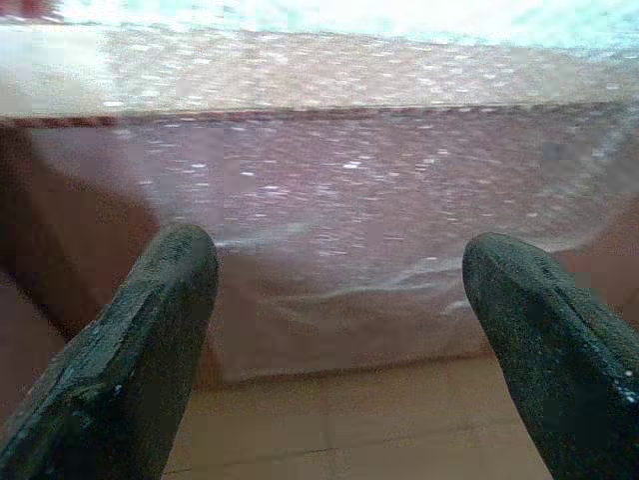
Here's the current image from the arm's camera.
[INFO] camera range to pixel 436,18: 262 millimetres
[INFO] pixel 94,21 compared to pixel 437,118, nearer: pixel 94,21
[INFO] nearer to lens (pixel 370,34 / pixel 562,391): pixel 562,391
[INFO] measured depth of pixel 40,105: 297 millimetres
